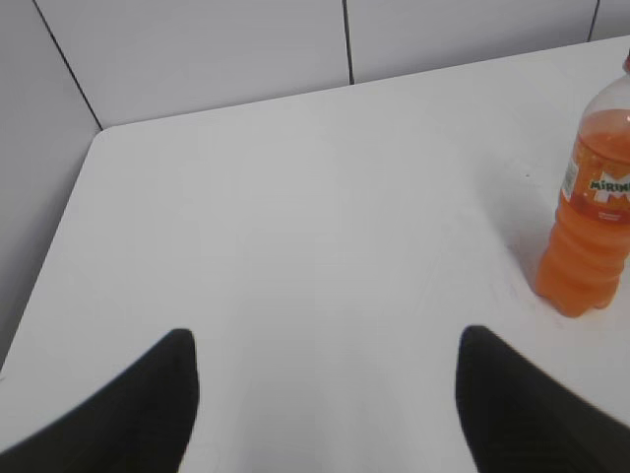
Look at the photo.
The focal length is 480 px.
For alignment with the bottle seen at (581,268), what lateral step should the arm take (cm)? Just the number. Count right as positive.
+19

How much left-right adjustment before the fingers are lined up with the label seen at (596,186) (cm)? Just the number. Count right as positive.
+18

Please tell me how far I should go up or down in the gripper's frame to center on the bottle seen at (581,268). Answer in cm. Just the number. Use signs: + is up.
-9

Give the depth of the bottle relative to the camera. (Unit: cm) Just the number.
36

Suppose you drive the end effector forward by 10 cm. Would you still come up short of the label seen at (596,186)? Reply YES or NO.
YES

